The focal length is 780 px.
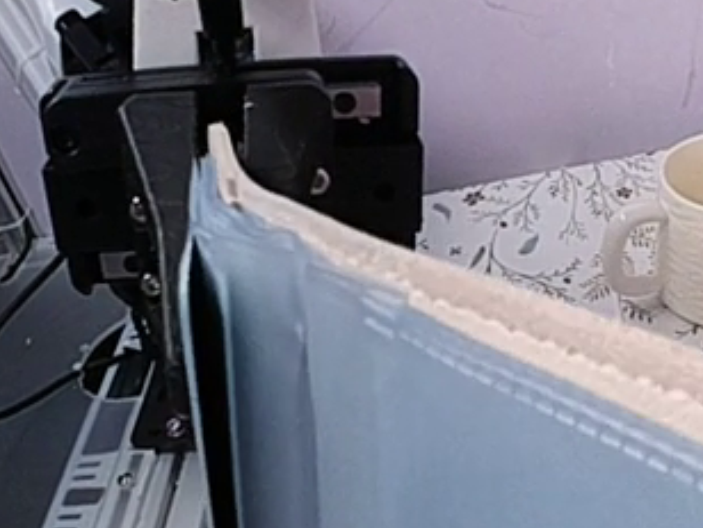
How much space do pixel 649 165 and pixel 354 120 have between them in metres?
0.464

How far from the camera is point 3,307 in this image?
2.206ft

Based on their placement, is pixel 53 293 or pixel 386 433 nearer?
pixel 386 433

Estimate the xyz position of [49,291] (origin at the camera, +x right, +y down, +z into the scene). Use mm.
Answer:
(-277, 26, 677)

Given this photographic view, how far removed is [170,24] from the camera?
0.644 ft

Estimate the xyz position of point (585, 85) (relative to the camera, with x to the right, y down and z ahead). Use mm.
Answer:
(210, -155, 659)

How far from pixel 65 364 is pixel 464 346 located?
56.7cm

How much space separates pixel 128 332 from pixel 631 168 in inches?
16.68

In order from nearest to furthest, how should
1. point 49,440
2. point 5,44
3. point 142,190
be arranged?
1. point 142,190
2. point 5,44
3. point 49,440

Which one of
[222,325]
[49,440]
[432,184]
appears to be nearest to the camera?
[222,325]

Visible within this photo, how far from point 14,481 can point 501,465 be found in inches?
19.75

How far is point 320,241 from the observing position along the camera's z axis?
86 millimetres

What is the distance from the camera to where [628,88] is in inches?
25.82

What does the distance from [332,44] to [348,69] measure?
0.465 m

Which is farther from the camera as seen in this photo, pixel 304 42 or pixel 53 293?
pixel 53 293

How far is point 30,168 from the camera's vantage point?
28.55 inches

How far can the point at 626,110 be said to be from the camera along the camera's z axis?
26.31 inches

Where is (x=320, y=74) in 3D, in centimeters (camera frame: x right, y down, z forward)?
(-0.8, -5.0, 20.4)

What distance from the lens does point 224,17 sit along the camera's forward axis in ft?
0.634

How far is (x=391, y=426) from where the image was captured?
3.05 inches

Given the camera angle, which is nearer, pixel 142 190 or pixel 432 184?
pixel 142 190

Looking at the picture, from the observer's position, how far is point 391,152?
20.7 cm

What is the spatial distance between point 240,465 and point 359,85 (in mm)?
124
